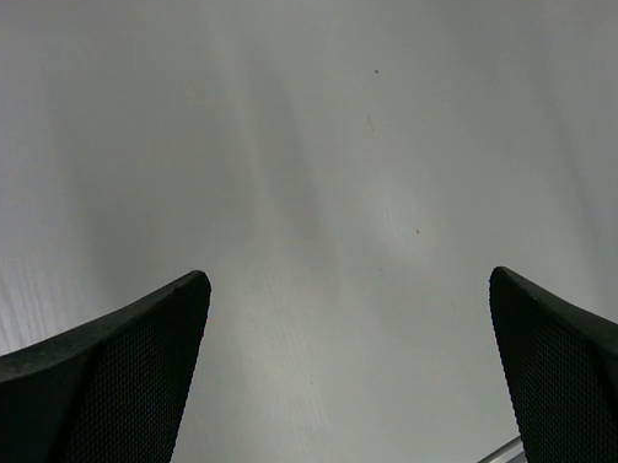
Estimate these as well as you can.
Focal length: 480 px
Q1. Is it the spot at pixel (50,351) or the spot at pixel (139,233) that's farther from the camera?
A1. the spot at pixel (139,233)

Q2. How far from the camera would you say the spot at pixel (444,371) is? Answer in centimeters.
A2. 39.5 centimeters

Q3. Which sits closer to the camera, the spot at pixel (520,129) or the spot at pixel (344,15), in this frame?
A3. the spot at pixel (344,15)

